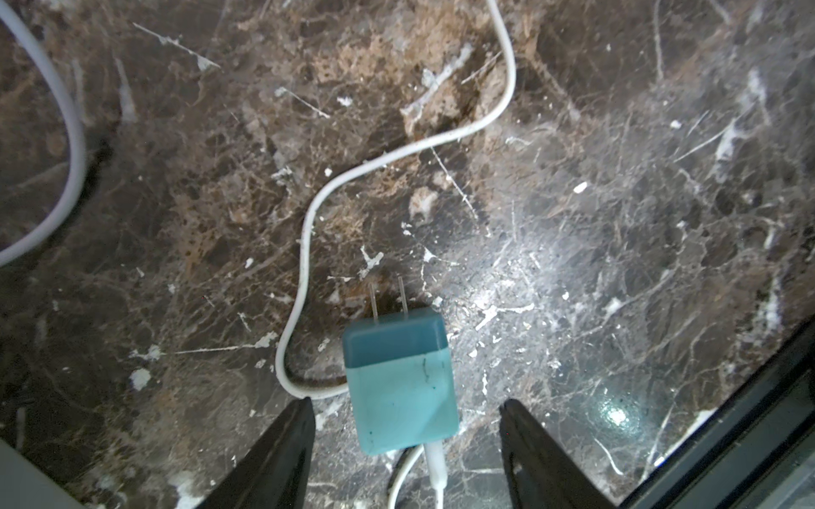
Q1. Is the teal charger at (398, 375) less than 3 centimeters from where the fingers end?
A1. Yes.

